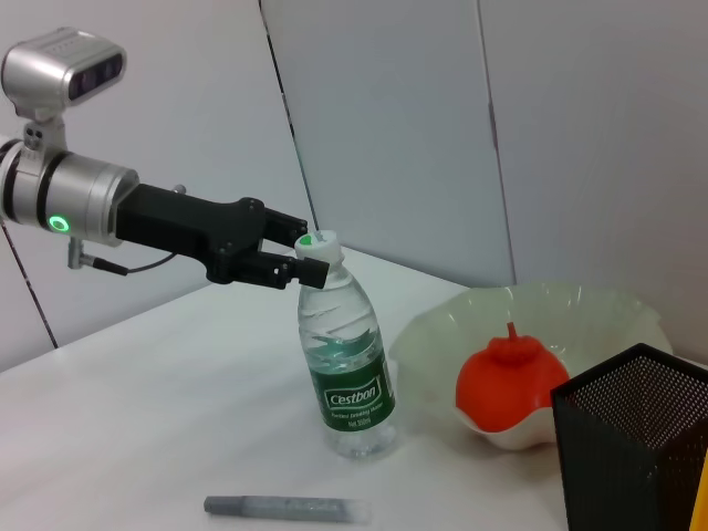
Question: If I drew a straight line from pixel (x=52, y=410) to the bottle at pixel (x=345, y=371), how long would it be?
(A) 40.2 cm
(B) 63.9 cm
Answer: (A) 40.2 cm

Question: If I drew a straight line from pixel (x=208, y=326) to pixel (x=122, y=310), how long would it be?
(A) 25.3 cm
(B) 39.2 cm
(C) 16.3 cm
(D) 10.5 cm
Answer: (C) 16.3 cm

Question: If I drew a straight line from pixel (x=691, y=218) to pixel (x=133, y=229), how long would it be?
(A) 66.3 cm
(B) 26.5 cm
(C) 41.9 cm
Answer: (C) 41.9 cm

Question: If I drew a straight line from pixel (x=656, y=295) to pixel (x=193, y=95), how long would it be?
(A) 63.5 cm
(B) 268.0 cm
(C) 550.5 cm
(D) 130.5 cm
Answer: (A) 63.5 cm

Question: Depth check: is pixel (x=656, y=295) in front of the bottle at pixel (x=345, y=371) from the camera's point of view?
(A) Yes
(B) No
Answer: (B) No

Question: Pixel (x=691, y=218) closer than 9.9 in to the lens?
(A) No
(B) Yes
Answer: (A) No

